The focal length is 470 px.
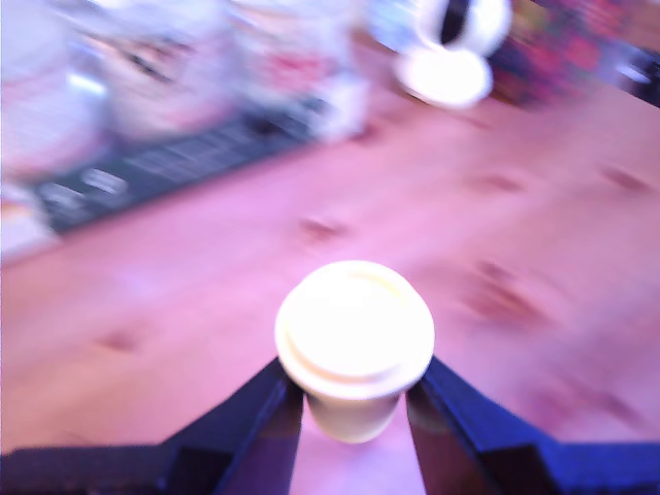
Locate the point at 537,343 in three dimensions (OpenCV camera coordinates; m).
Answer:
(0.127, 0.058, 0.285)

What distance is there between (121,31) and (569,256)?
0.33 metres

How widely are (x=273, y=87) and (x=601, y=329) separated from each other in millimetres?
283

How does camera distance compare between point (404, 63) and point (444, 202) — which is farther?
point (404, 63)

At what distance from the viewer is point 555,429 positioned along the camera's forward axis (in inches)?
9.73

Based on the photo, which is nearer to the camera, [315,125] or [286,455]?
[286,455]

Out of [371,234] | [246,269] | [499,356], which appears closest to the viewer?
[499,356]

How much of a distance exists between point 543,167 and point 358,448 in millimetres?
308

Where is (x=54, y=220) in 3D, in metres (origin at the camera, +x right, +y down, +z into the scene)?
(-0.182, -0.018, 0.312)

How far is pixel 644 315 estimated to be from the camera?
304 millimetres

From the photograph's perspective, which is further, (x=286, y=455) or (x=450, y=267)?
(x=450, y=267)

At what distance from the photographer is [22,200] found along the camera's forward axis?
0.29 meters

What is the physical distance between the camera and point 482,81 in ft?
1.57

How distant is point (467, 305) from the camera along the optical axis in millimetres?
304

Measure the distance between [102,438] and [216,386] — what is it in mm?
59

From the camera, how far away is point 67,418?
24.3 centimetres

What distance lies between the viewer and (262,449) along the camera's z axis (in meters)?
0.09

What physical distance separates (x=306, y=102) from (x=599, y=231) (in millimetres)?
250

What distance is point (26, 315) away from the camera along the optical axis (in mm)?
286

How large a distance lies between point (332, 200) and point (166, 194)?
0.418 feet

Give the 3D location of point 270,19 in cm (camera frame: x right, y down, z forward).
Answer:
(-4.1, -16.1, 33.1)

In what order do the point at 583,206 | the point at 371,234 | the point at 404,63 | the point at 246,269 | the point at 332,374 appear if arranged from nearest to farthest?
the point at 332,374 < the point at 246,269 < the point at 371,234 < the point at 583,206 < the point at 404,63

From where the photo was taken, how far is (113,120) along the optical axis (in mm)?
310
